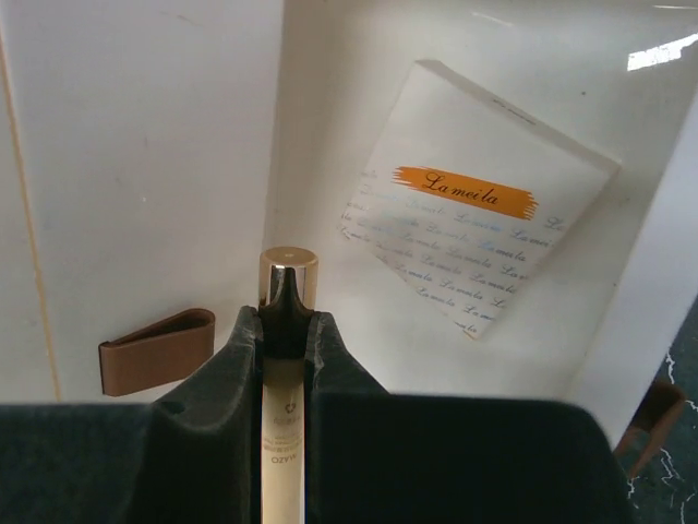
[request] Which is closest to the camera between the point at <4, 295> and the point at <124, 284>?
[reply] The point at <4, 295>
[request] Looking at this photo, what's the depth of the point at <626, 266>?
[reply] 4 inches
[request] how far the point at <428, 93> from the point at <533, 361>
[reply] 5 inches
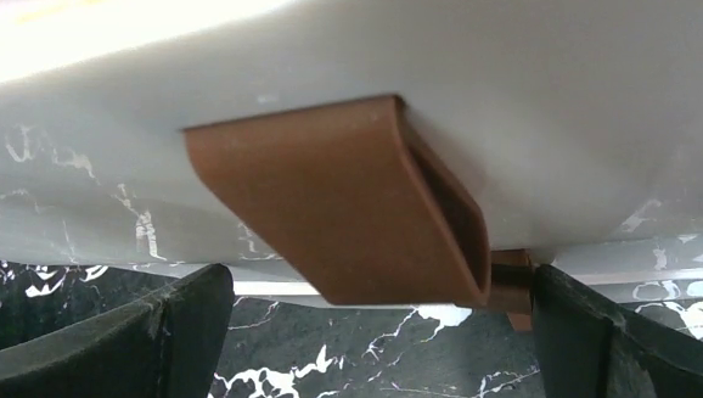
[request] Which is closest to the camera between the point at <670, 0> and the point at <27, 332>?
[reply] The point at <670, 0>
[request] Looking at this photo, what's the depth of the point at <412, 201>?
[reply] 3 inches
[request] how far the point at <639, 287> from the point at <412, 201>
[reply] 7 inches
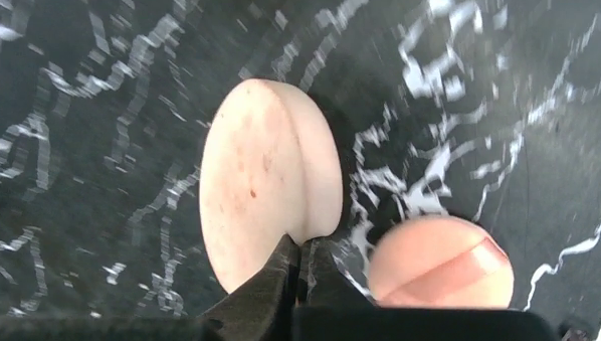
[request] Which is closest to the camera between the point at <429, 27> and the point at <79, 260>?
[reply] The point at <429, 27>
[request] Looking at this photo, what's the depth of the point at <569, 176>?
[reply] 7 inches
[request] how far the point at <79, 260> from the point at <569, 176>
[reply] 10 inches
